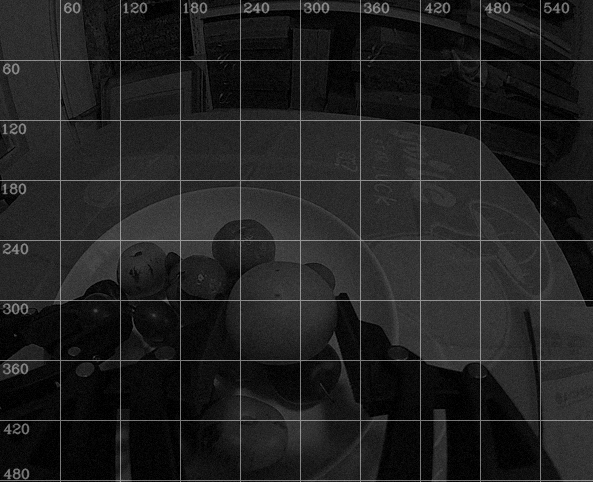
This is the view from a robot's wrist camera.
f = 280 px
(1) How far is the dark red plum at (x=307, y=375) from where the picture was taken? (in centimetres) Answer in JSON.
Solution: {"estimate_cm": 13.2}
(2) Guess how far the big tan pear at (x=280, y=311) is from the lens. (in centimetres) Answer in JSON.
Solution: {"estimate_cm": 9.8}
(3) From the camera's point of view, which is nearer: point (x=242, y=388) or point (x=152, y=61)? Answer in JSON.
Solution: {"estimate": "point (x=242, y=388)"}
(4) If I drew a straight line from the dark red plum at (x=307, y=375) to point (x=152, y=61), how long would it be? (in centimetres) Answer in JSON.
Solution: {"estimate_cm": 160.3}
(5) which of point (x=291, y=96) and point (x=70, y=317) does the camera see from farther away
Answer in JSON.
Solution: {"estimate": "point (x=291, y=96)"}
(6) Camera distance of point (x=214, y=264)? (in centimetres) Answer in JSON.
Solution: {"estimate_cm": 17.8}
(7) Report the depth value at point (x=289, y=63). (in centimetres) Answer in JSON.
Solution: {"estimate_cm": 104.6}
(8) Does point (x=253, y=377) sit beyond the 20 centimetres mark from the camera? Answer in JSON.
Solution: {"estimate": false}
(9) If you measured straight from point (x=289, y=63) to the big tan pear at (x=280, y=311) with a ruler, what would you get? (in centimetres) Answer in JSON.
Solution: {"estimate_cm": 124.8}
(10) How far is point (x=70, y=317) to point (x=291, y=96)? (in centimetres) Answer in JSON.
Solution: {"estimate_cm": 127.0}
